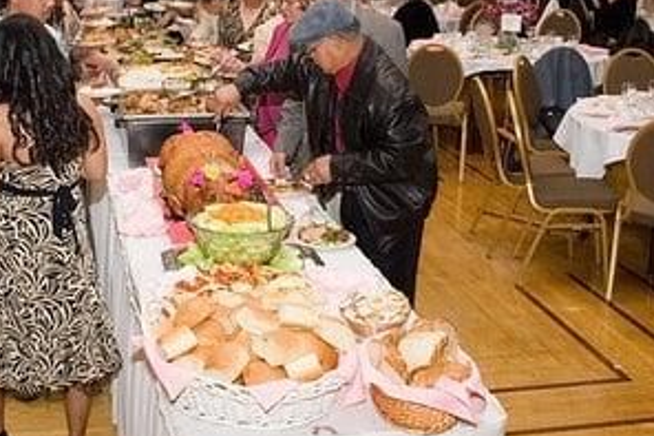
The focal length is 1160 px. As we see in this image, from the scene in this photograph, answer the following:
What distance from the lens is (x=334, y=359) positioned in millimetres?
2604

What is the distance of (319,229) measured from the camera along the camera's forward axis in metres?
3.57

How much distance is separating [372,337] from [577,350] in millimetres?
2601

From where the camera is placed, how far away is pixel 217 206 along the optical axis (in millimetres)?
3312

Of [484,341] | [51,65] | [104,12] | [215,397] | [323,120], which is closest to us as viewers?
[215,397]

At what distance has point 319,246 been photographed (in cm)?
346

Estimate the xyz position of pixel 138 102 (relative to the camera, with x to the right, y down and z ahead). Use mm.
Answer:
(-711, -432, 4332)

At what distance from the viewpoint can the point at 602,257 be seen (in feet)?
20.1

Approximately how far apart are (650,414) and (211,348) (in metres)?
2.56

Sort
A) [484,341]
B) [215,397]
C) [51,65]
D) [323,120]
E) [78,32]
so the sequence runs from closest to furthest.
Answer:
[215,397] → [51,65] → [323,120] → [484,341] → [78,32]

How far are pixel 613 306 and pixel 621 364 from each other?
700 mm

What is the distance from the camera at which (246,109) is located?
4363mm

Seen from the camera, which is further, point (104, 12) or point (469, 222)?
point (104, 12)

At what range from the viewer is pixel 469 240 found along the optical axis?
6695 millimetres

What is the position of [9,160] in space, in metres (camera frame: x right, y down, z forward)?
(-0.91, -0.16, 3.27)

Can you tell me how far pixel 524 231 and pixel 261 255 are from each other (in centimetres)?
388

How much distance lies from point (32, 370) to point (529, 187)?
3222mm

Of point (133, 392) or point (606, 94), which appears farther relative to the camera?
point (606, 94)

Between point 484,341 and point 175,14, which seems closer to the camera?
point 484,341

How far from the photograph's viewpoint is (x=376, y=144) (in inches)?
147

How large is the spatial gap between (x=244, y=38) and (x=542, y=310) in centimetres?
205

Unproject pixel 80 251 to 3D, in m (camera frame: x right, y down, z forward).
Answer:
(-0.74, 0.10, 3.45)

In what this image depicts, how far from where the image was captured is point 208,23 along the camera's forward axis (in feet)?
21.1
